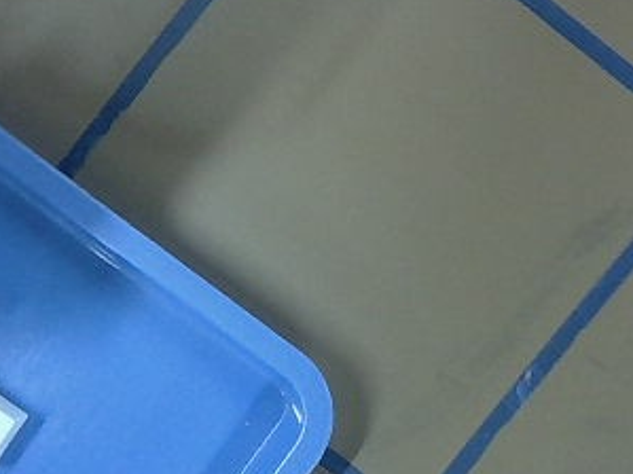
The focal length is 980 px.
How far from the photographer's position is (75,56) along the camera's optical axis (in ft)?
1.620

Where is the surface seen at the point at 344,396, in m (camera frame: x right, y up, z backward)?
(0.014, -0.079, -0.482)

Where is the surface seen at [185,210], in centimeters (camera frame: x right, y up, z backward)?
(-6.4, 1.3, -48.9)

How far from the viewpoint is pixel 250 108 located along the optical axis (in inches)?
19.18

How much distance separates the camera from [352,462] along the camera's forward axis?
1.579 feet

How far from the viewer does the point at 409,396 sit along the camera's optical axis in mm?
479

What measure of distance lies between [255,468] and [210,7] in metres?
0.226

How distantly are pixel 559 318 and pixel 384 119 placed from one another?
5.09 inches

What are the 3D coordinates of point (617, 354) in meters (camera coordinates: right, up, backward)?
(0.147, -0.057, -0.471)

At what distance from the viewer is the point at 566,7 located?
47.6 cm

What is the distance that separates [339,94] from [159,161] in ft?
0.308

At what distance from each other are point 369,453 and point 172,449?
98mm

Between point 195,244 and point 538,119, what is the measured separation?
0.583ft

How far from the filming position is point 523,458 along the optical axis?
47.4 centimetres

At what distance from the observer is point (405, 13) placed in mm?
482

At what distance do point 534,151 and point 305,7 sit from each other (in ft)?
0.428

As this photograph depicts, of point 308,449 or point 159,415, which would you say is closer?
point 308,449

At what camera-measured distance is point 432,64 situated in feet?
1.576

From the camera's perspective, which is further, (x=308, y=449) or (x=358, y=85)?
(x=358, y=85)

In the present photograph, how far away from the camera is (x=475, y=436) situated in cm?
47.7
